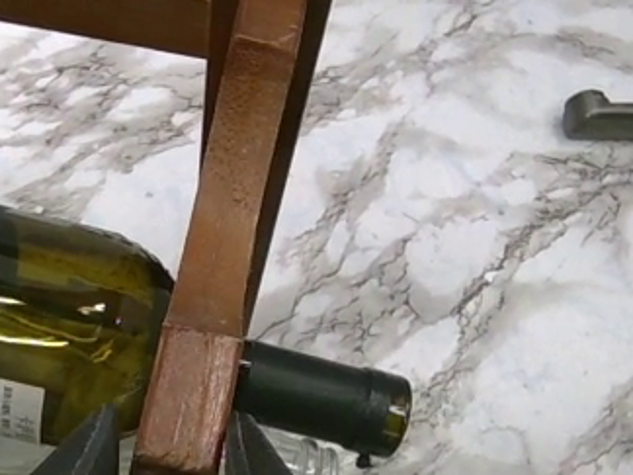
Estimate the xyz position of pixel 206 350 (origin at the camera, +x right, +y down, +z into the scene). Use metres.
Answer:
(-0.020, 0.021, 0.139)

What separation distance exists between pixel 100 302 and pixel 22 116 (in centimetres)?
28.0

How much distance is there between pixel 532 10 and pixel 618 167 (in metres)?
0.13

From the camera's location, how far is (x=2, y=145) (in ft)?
1.48

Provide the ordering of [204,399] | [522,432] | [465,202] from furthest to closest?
1. [465,202]
2. [522,432]
3. [204,399]

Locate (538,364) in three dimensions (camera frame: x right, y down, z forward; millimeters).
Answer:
(123, 72, 442)

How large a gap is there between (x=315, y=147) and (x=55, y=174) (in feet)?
0.52

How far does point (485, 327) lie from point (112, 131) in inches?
9.85

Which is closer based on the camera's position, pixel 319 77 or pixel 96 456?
pixel 96 456

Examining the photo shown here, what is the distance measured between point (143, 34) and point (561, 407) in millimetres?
323

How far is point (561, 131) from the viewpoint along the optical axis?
527 mm

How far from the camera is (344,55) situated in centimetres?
52.9

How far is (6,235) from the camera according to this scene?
230mm

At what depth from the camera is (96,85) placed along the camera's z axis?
19.11 inches

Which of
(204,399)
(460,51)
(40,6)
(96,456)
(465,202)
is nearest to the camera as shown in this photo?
(96,456)

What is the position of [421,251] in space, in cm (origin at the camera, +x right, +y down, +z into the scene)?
(6.0, 0.9, 46.6)

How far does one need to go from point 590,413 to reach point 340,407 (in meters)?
0.23

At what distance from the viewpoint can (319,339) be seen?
1.398 feet

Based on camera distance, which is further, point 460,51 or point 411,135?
point 460,51

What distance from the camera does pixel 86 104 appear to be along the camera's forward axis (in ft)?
1.56

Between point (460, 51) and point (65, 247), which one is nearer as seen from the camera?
point (65, 247)

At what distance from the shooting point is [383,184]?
1.589 feet

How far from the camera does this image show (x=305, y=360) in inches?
10.20
